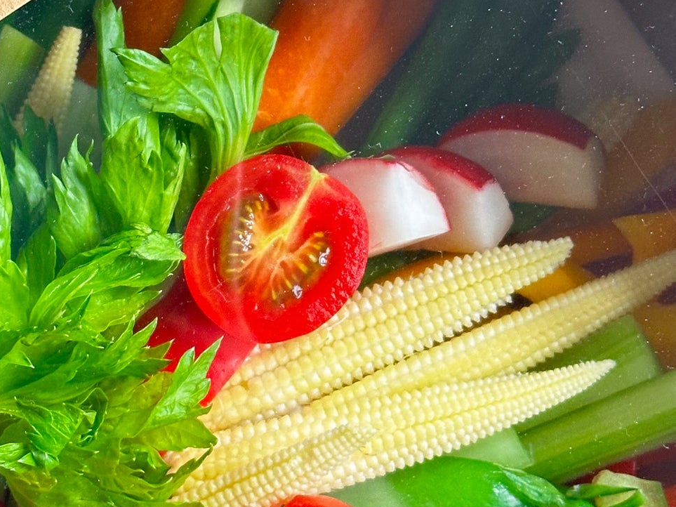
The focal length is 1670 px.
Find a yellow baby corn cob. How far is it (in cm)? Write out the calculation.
Pixel: (368, 441)
Edge pixels: (177, 494), (607, 368)
Apparent size = sqrt((607 - 177)^2 + (494 - 368)^2) = 448 px
Physical size: about 7.9 cm
Distance from the camera = focal length * physical size / apparent size = 1670 * 7.9 / 448 = 29.4 cm
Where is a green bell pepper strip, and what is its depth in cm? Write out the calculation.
Pixel: (469, 502)
Edge pixels: (340, 496), (629, 505)
Apparent size = sqrt((629 - 340)^2 + (505 - 496)^2) = 289 px
Physical size: about 5.1 cm
Distance from the camera = focal length * physical size / apparent size = 1670 * 5.1 / 289 = 29.5 cm
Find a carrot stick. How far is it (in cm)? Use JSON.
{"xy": [407, 0], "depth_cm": 30.1}
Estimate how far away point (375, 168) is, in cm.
29.8
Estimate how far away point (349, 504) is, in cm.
29.4
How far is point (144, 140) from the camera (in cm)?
28.7
